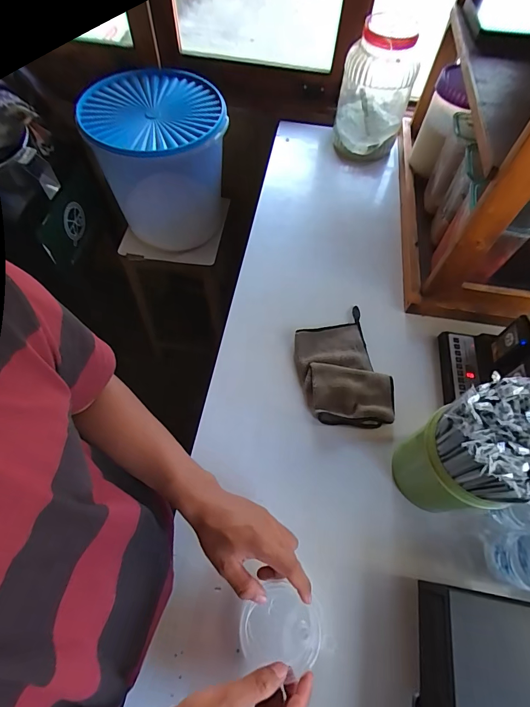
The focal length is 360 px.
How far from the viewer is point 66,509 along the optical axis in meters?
0.269

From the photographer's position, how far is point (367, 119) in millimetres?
796

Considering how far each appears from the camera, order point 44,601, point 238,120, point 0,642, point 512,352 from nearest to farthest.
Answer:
point 0,642 → point 44,601 → point 512,352 → point 238,120

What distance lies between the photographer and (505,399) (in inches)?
14.38

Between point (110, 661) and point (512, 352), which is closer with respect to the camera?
point (110, 661)

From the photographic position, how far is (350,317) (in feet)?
2.127

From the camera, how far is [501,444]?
340mm

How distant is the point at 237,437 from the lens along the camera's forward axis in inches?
22.99

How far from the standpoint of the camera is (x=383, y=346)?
670 millimetres

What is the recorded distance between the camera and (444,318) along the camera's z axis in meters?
0.655

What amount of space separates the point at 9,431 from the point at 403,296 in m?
0.617

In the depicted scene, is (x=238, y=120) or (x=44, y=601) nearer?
(x=44, y=601)

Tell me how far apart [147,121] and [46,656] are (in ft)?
3.020

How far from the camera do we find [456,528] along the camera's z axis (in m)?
0.497

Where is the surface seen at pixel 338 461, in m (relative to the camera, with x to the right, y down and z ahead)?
(0.110, 0.160, 0.535)

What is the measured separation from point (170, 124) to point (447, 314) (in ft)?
2.372

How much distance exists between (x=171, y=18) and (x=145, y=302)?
2.632 feet

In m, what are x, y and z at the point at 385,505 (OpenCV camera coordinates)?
(0.169, 0.214, 0.504)

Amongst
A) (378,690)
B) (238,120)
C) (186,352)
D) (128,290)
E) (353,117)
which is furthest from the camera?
(186,352)

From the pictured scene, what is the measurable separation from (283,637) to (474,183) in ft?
2.234

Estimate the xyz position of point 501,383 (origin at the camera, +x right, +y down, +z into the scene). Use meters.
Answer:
(0.245, 0.031, 0.372)

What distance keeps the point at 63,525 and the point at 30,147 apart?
96.1 cm

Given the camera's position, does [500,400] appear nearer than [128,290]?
Yes
